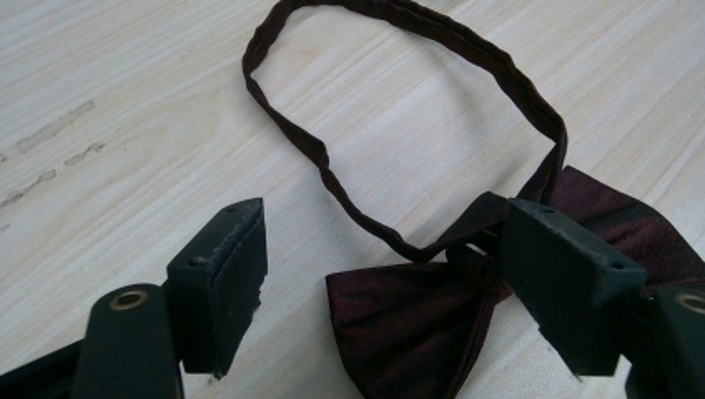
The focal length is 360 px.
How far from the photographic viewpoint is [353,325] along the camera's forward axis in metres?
0.125

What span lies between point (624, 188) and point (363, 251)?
11.2 centimetres

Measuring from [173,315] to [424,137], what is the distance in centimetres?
12.5

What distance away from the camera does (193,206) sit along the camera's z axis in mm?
152

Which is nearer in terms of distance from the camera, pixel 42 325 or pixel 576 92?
pixel 42 325

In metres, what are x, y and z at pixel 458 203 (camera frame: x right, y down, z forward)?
(0.043, 0.002, 0.149)

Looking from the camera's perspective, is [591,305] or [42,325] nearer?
[591,305]

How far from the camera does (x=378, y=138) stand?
162 millimetres

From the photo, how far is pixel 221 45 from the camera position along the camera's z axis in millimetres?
188

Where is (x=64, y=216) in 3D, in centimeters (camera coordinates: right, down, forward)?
(-12.2, 0.7, 15.1)

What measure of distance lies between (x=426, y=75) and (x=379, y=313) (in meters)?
0.115

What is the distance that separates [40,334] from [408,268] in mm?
138

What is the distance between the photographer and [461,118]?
0.165m

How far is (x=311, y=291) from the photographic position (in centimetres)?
13.6

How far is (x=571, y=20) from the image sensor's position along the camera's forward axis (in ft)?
0.617

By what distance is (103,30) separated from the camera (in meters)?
0.195

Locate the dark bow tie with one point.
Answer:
(433, 325)

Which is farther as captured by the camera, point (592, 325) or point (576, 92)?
point (576, 92)
